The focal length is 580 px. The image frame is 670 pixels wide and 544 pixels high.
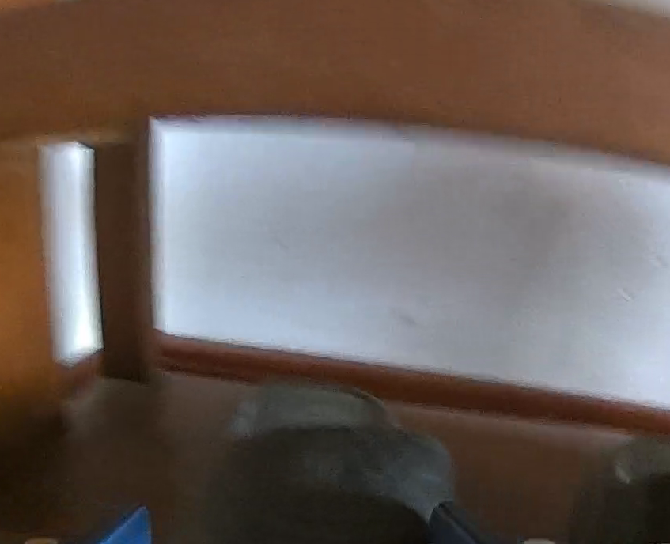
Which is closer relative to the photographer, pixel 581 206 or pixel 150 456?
pixel 150 456

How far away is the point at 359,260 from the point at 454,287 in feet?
0.223

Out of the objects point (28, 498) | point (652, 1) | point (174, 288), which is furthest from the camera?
point (174, 288)

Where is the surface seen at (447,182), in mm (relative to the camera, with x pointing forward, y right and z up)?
(389, 75, 61)

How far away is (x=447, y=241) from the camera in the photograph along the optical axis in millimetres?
397

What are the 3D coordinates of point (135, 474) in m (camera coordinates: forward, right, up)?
(0.271, -0.100, -0.099)

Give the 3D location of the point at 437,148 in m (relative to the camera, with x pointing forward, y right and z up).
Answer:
(0.385, 0.068, 0.084)

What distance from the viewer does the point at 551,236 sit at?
38.7cm

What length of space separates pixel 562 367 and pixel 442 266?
0.117 meters

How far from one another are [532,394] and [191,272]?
0.880 feet

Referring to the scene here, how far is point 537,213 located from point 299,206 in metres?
0.162

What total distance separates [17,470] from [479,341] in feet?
1.019

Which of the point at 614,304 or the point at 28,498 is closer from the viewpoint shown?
the point at 28,498

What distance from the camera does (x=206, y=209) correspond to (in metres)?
0.416

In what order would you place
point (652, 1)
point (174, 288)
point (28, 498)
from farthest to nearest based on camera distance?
point (174, 288)
point (652, 1)
point (28, 498)

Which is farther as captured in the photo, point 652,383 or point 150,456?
point 652,383

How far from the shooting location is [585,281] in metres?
0.390

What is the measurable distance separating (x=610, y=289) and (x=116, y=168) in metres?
0.335

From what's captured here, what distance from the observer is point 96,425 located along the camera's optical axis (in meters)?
0.302

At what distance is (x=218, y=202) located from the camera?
16.29 inches

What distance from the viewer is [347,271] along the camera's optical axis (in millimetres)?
412

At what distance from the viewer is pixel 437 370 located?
0.421m

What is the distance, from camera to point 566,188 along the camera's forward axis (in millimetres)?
380
